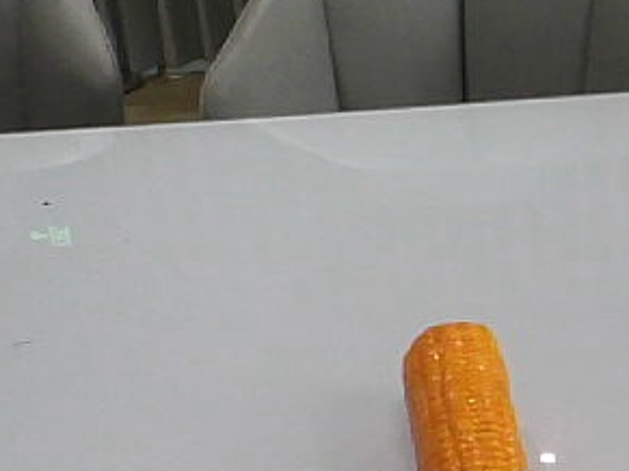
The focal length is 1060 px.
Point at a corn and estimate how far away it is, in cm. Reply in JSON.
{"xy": [459, 398], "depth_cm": 41.0}
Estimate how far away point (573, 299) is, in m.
0.566
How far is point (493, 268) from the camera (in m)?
0.608
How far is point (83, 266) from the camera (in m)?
0.663
